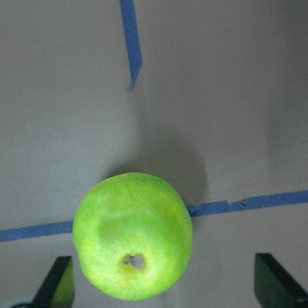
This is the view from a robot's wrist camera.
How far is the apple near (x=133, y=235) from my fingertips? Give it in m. About 0.021 metres from the apple near (x=133, y=235).
